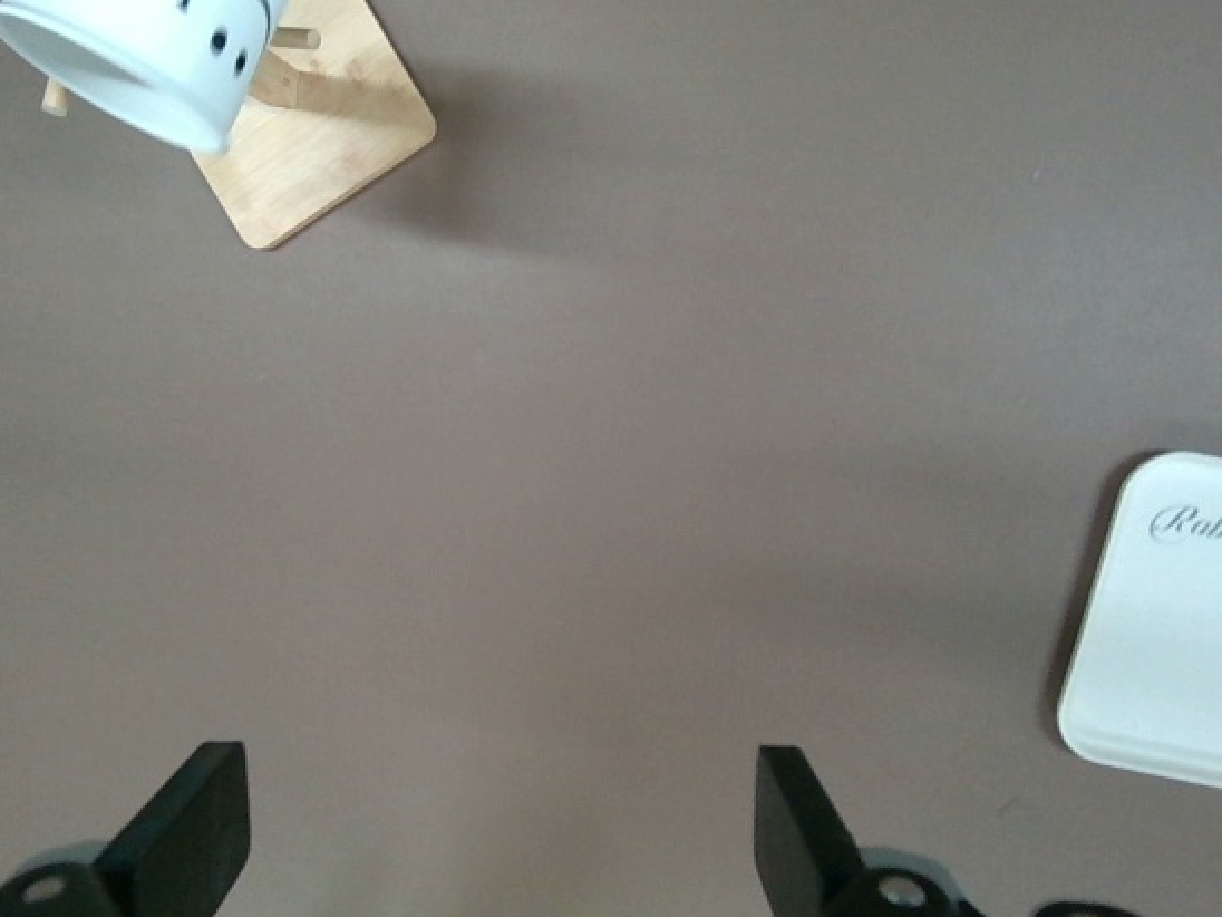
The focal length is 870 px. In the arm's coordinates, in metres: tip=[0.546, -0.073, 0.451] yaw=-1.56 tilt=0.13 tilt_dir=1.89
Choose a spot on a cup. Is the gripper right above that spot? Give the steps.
Cup: pixel (137, 21)
Going straight down, the gripper lands at: (620, 470)
Gap right in the image ~ -0.153 m
Gap up in the image ~ 0.202 m
Image right, in the arm's axes = (cos(yaw), sin(yaw)) = (cos(-1.56), sin(-1.56)) = (0.011, -1.000)
Image up, in the arm's axes = (-sin(yaw), cos(yaw)) = (1.000, 0.011)
Move = gap right * image right + gap up * image up = -0.153 * (0.011, -1.000) + 0.202 * (1.000, 0.011) = (0.200, 0.155) m
Goal = tip + move = (0.546, -0.073) + (0.200, 0.155) = (0.746, 0.082) m
Distance to move = sqrt(0.200**2 + 0.155**2) = 0.253 m
Lined up (within 0.02 m)? 0.253 >= 0.02, so no
